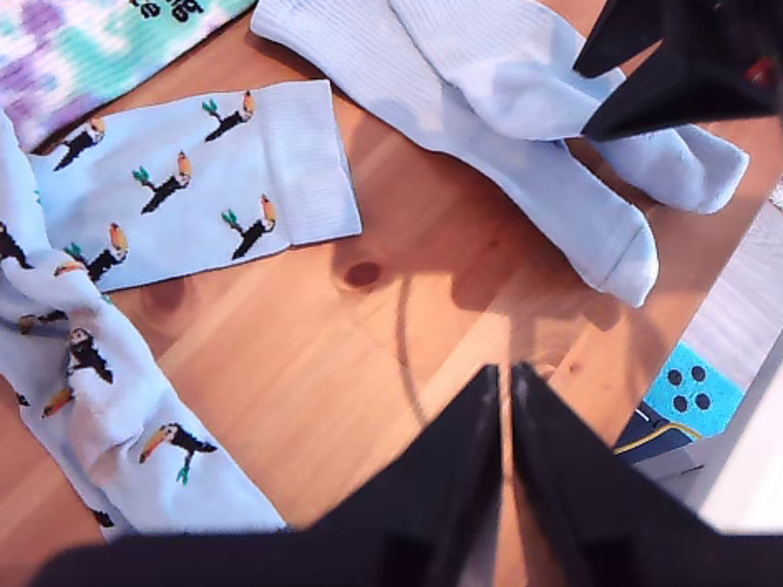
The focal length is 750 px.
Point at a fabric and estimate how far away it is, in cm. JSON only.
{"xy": [83, 25], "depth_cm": 33.9}
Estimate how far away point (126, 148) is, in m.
0.324
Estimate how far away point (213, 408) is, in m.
0.305
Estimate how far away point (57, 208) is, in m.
0.306
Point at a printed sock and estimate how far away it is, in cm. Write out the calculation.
Pixel: (213, 181)
Opposite edges: (175, 102), (212, 267)
Size in pixels = √((212 − 175)² + (267 − 102)²) = 169 px
Real size ≈ 7.9 cm
Depth = focal length × real size ÷ size in pixels = 750 × 7.9 ÷ 169 = 35.1 cm
